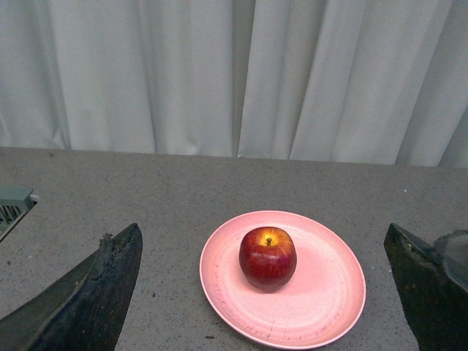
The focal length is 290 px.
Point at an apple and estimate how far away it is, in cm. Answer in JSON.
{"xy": [268, 257], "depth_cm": 36.3}
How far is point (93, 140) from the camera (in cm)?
70.4
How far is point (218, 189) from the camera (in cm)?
60.3
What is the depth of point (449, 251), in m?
0.48
